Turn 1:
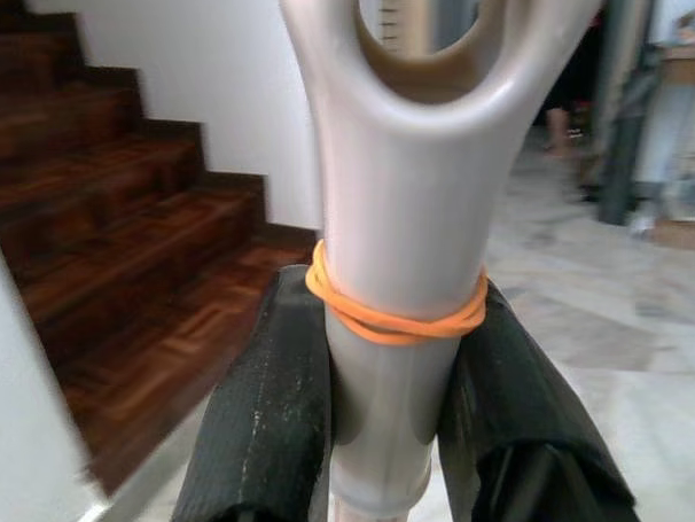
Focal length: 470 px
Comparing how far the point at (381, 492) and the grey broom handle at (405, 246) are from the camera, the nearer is the grey broom handle at (405, 246).
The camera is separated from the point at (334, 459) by 8.6 cm.
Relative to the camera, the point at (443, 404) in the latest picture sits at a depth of 7.7 cm.
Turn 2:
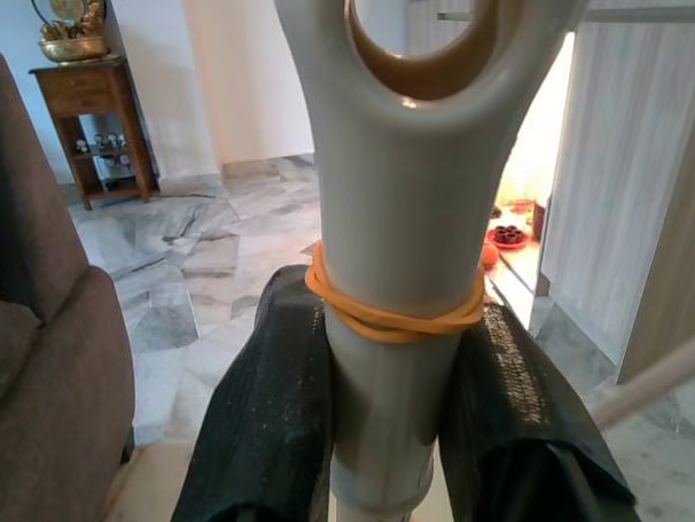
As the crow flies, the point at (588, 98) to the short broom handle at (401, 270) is 123.4 cm.
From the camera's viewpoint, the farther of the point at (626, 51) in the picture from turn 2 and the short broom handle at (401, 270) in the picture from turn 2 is the point at (626, 51) in the picture from turn 2.
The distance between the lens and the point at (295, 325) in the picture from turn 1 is 7.1 cm.
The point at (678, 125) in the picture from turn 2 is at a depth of 84.6 cm.
